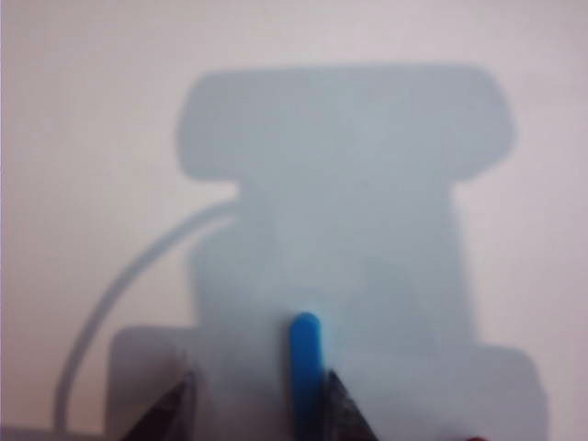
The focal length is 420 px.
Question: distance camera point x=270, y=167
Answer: 0.103 m

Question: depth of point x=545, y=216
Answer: 0.094 m

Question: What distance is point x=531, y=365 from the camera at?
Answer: 0.094 m

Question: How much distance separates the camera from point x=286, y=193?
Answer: 0.102 m

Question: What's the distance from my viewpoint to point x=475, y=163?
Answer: 0.096 m

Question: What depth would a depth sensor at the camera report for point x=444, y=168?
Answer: 0.097 m

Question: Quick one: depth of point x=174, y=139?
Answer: 0.106 m

